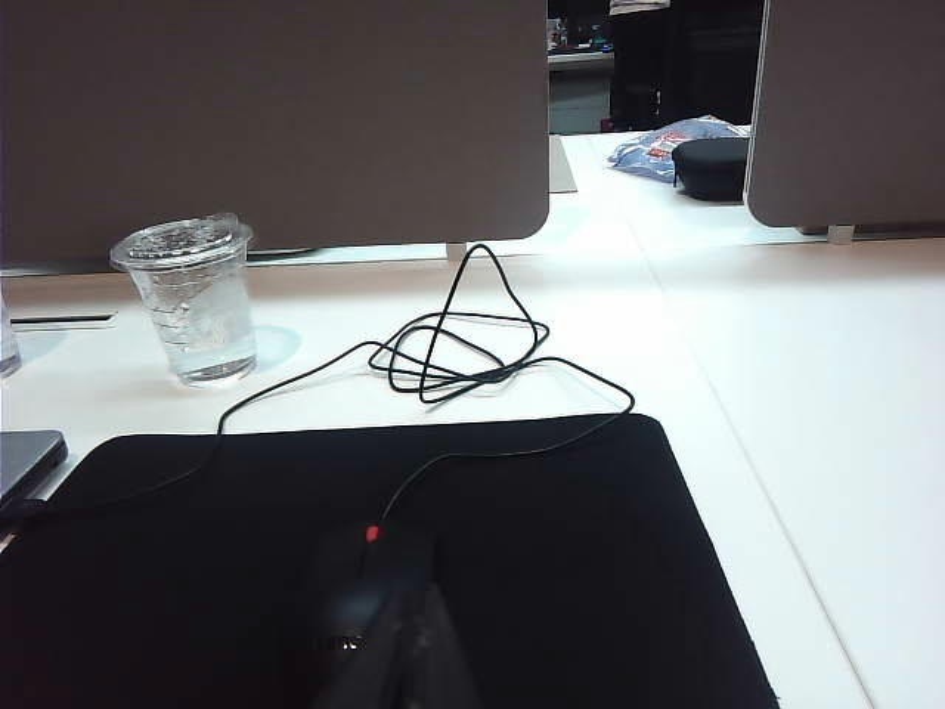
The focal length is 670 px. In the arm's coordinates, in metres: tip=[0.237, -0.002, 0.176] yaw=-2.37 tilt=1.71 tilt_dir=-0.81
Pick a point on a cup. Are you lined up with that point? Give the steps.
Cup: pixel (194, 300)
Going straight down, the gripper lands: below the image
Offset right in the image ≈ -0.202 m
Offset up in the image ≈ 0.367 m
Image right, in the arm's axes = (cos(yaw), sin(yaw)) = (cos(-2.37), sin(-2.37)) = (-0.717, -0.697)
Image up, in the arm's axes = (-sin(yaw), cos(yaw)) = (0.697, -0.717)
Move = offset right × image right + offset up × image up = -0.202 × (-0.717, -0.697) + 0.367 × (0.697, -0.717) = (0.401, -0.122) m
New position = tip + move = (0.237, -0.002) + (0.401, -0.122) = (0.638, -0.124) m
Length of the move = √(0.401² + (-0.122)²) = 0.419 m
Lined up (within 0.02 m)? 0.419 ≥ 0.02, so no
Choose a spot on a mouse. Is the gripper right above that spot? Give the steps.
Mouse: pixel (371, 567)
Going straight down, the gripper lands: below the image
Offset right in the image ≈ -0.048 m
Offset up in the image ≈ 0.151 m
Image right, in the arm's axes = (cos(yaw), sin(yaw)) = (cos(-2.37), sin(-2.37)) = (-0.717, -0.697)
Image up, in the arm's axes = (-sin(yaw), cos(yaw)) = (0.697, -0.717)
Move = offset right × image right + offset up × image up = -0.048 × (-0.717, -0.697) + 0.151 × (0.697, -0.717) = (0.140, -0.075) m
New position = tip + move = (0.237, -0.002) + (0.140, -0.075) = (0.377, -0.077) m
Length of the move = √(0.140² + (-0.075)²) = 0.159 m
Lined up (within 0.02 m)? 0.159 ≥ 0.02, so no
